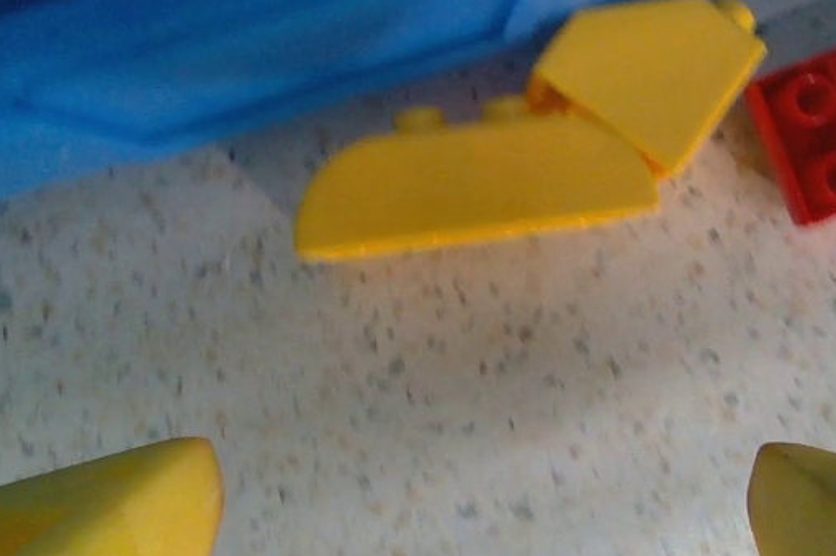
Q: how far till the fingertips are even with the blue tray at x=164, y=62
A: 19 millimeters
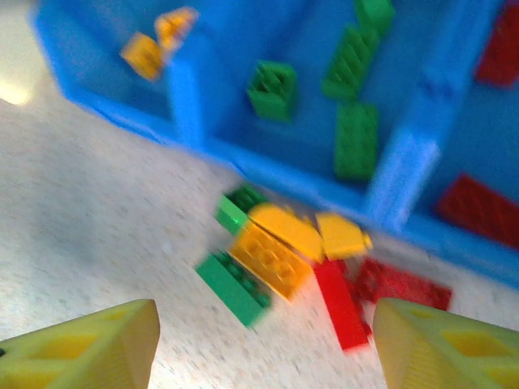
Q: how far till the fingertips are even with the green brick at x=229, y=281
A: 121 millimeters
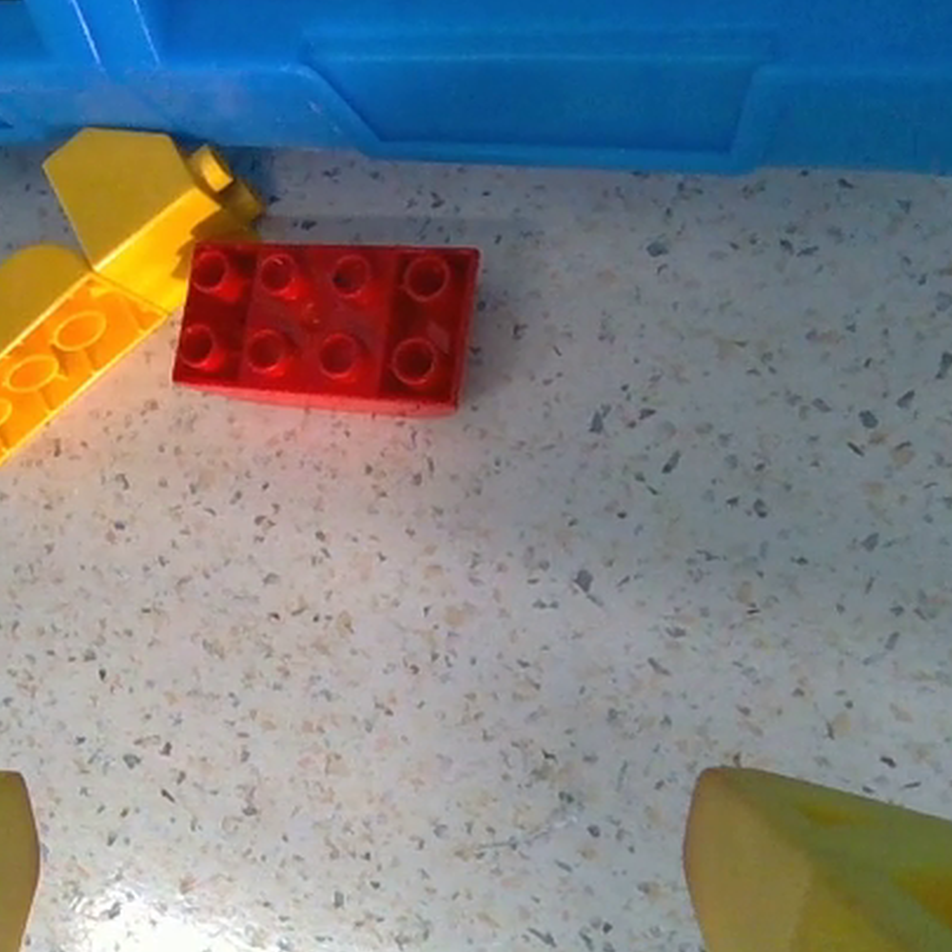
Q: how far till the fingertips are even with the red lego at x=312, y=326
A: 114 millimeters
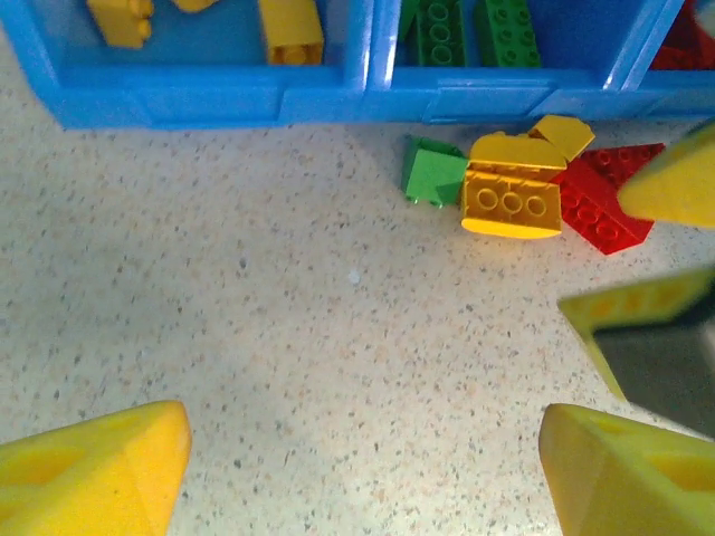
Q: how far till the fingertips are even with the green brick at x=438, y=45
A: 243 millimeters
